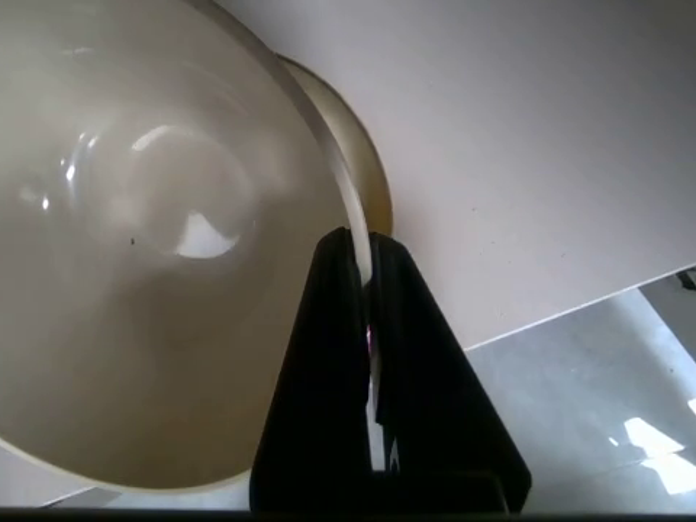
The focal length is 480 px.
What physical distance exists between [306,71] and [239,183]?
5.6cm

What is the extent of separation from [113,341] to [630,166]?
0.192m

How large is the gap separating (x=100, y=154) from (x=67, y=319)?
0.203ft

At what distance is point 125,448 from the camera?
15.5 cm

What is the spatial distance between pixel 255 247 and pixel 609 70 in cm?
13.5

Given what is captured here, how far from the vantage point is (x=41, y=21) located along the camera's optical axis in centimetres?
13.4

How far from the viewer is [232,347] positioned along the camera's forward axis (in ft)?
0.555

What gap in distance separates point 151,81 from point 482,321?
0.138 meters

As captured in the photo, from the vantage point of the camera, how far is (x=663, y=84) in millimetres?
160

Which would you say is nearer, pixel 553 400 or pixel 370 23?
pixel 370 23

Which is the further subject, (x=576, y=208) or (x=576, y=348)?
(x=576, y=348)

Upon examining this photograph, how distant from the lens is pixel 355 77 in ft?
0.600

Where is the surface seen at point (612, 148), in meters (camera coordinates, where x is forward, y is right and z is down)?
(0.163, 0.089, -0.038)

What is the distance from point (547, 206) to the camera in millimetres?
167

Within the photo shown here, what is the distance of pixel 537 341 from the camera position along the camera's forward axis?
1.761 feet

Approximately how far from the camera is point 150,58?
0.143 m

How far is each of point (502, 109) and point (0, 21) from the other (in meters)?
0.161

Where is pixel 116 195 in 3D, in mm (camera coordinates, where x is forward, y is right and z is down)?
(173, -86, -25)

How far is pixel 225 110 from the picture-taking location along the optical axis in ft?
0.505

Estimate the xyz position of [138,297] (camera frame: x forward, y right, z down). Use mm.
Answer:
(179, -80, 14)
